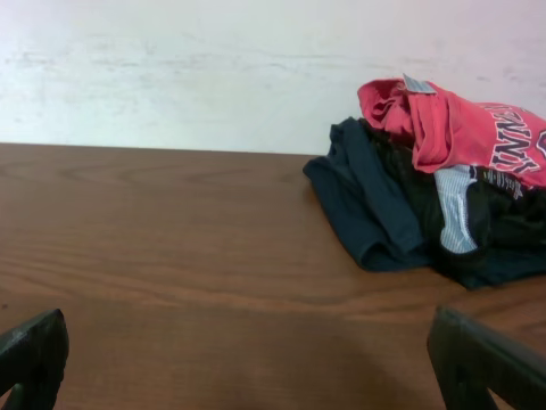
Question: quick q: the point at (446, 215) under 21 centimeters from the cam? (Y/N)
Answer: N

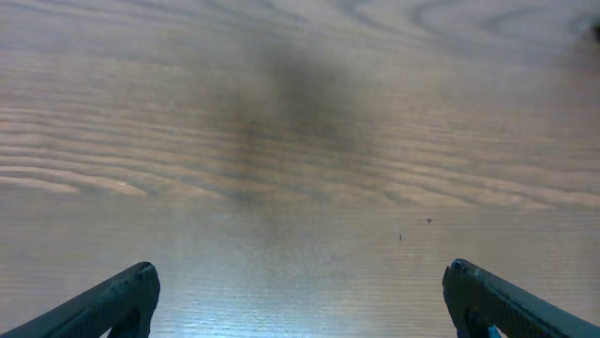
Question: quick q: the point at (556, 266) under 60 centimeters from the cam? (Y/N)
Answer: Y

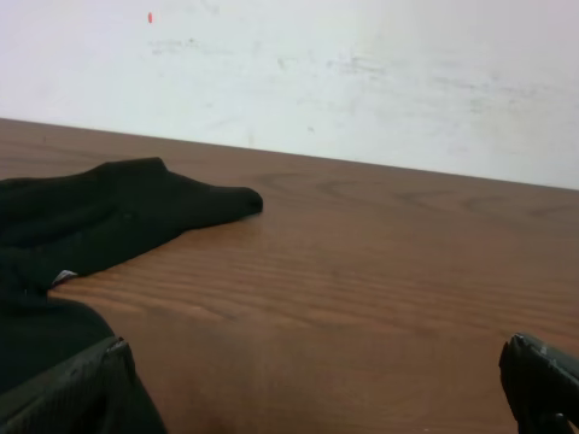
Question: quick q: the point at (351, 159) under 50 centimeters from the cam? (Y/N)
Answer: N

